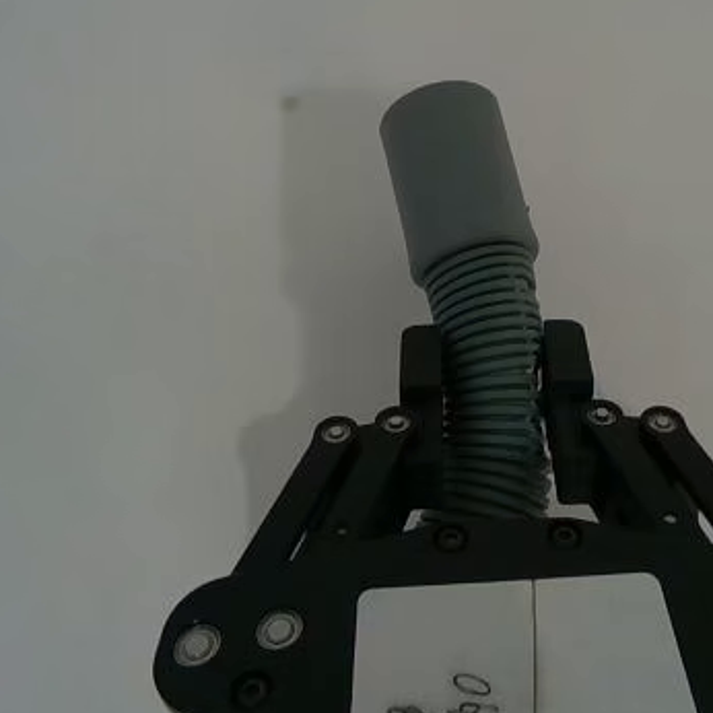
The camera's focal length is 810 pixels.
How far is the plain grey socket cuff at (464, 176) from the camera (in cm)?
17.4
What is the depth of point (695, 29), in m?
0.227
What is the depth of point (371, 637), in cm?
10.1
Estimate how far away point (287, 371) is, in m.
0.190
